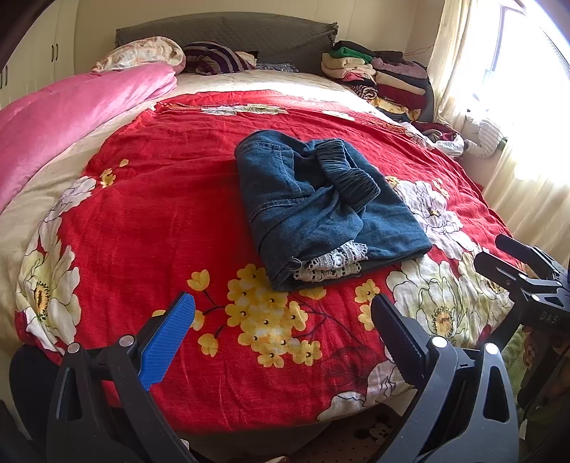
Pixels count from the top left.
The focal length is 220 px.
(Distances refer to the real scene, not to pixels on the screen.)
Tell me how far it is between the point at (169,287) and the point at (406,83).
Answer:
206.5 cm
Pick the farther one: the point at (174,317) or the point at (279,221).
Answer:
the point at (279,221)
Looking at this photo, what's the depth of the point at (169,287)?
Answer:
15.5 cm
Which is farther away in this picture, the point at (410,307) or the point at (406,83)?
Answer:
the point at (406,83)
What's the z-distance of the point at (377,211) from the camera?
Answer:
23.9 cm
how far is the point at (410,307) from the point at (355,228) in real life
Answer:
10.3 cm
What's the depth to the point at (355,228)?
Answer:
16.3 cm
